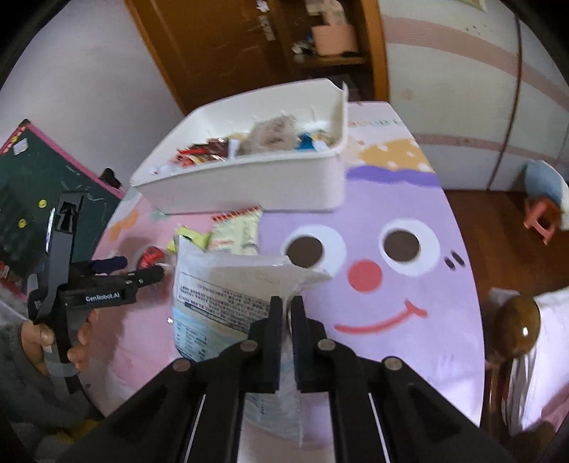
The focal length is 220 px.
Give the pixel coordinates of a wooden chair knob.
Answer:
[519,323]

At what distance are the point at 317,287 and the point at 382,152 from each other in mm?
224

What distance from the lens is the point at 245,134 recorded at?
0.33 m

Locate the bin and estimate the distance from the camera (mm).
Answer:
(249, 177), 212 mm

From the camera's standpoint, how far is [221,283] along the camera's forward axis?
14.8 centimetres

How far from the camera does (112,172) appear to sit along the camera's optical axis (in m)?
0.58

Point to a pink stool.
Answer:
(544,217)

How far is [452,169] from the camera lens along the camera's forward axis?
0.85 meters

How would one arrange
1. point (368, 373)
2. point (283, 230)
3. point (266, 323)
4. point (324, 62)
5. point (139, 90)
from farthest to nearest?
point (139, 90), point (324, 62), point (283, 230), point (266, 323), point (368, 373)

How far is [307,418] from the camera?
13.4cm

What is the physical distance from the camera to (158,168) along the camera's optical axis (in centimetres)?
31.2

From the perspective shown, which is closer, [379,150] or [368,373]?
[368,373]

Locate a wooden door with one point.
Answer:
(231, 42)

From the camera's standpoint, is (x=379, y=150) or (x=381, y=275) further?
(x=379, y=150)

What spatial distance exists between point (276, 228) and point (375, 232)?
0.11 meters

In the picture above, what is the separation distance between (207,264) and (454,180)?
4.293 ft

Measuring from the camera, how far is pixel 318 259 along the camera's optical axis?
214 mm

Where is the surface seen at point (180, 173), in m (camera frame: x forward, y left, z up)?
(0.220, 0.121, 0.083)

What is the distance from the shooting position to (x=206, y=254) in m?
0.16

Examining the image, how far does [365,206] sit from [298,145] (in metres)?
0.13

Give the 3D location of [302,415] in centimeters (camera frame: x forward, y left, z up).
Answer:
(13.7, -1.4, -13.7)
